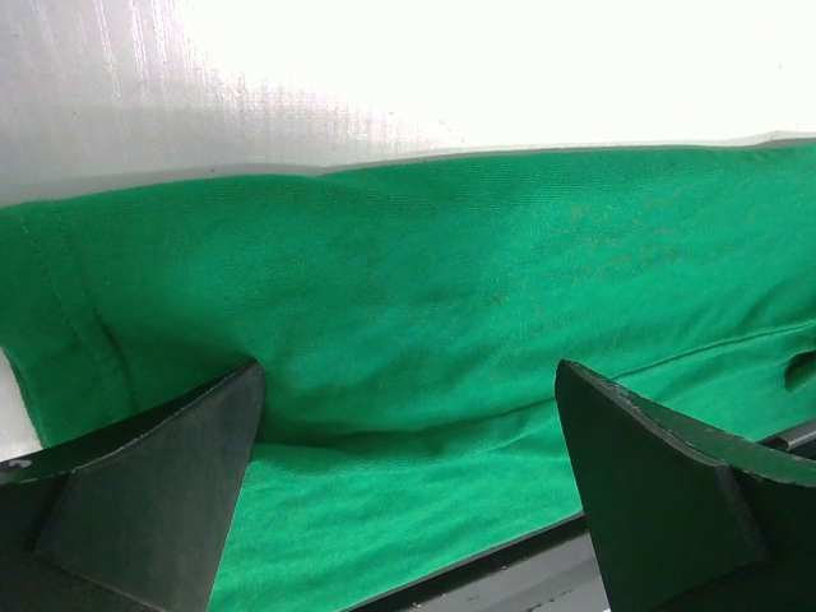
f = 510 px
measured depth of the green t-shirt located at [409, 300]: 6.4 in
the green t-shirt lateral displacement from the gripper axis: Right 0.2 in
